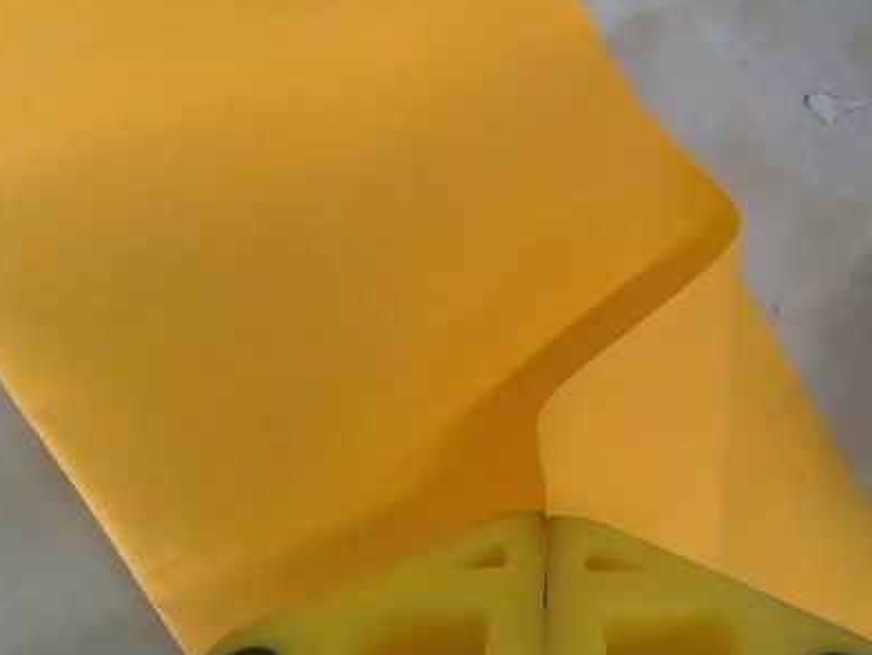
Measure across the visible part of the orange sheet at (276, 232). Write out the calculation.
Actual size: about 9.6 cm
Endpoints: (17, 399), (592, 30)
Apparent size = sqrt((592 - 17)^2 + (399 - 30)^2) = 683 px
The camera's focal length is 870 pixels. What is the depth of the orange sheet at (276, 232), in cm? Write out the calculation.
Distance from the camera = focal length * actual size / apparent size = 870 * 9.6 / 683 = 12.2 cm
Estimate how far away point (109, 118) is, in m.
0.10
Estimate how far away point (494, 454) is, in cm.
11.9
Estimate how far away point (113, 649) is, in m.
0.09
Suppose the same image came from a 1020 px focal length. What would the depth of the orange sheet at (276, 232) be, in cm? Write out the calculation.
Distance from the camera = focal length * actual size / apparent size = 1020 * 9.6 / 683 = 14.3 cm
